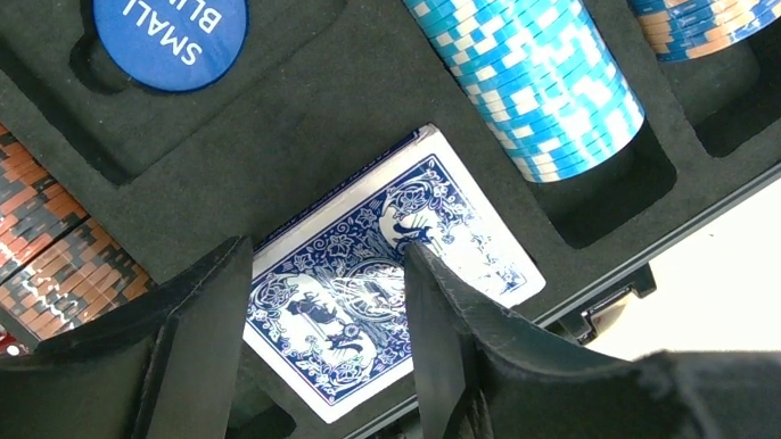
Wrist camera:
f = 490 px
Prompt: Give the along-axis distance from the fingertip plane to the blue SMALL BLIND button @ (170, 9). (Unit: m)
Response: 0.058m or so.

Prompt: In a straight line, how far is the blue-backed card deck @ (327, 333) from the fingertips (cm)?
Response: About 3.2cm straight-line.

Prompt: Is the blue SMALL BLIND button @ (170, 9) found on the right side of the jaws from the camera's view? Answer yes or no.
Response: no

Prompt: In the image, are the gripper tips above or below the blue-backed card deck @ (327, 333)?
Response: The gripper tips appear above the blue-backed card deck @ (327, 333) in the image.

